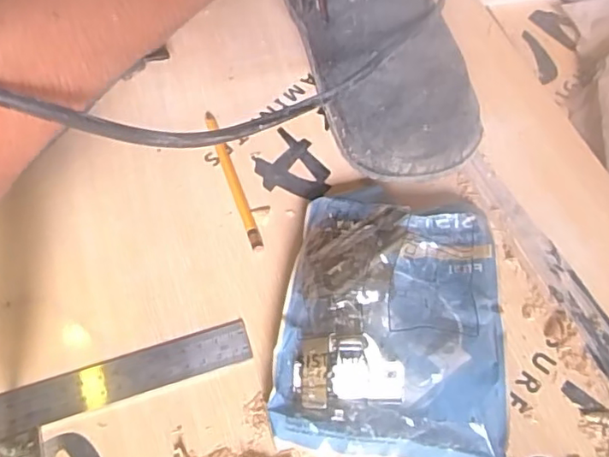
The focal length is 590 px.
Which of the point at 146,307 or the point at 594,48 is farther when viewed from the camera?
the point at 594,48

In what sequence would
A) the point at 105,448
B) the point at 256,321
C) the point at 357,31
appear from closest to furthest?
the point at 105,448 < the point at 256,321 < the point at 357,31

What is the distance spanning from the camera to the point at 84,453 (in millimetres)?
325

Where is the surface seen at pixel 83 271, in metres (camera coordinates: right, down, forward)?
(-0.144, 0.028, 0.383)

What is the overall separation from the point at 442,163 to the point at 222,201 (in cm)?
15.2

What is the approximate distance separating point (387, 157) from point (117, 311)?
20.0 centimetres

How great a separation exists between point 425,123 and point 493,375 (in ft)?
0.563

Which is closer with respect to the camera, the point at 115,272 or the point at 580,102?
the point at 115,272

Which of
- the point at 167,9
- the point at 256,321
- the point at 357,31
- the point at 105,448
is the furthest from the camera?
the point at 357,31

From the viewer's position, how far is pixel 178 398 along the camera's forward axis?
0.338 meters

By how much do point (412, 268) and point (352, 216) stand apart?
4.9cm

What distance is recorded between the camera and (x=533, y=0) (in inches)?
21.03

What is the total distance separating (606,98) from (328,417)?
329 millimetres

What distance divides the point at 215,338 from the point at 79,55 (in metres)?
0.195

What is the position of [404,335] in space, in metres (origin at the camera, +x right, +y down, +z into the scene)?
(0.057, 0.062, 0.335)

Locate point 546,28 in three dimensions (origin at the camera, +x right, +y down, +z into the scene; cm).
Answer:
(21.7, -17.9, 52.2)

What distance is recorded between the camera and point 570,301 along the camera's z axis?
0.359 metres

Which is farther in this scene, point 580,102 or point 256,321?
point 580,102

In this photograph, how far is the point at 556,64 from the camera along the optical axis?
498 mm

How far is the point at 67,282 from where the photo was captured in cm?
38.0

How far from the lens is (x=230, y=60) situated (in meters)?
0.482

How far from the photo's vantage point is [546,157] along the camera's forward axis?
41.8cm

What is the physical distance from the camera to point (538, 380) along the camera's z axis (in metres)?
0.336
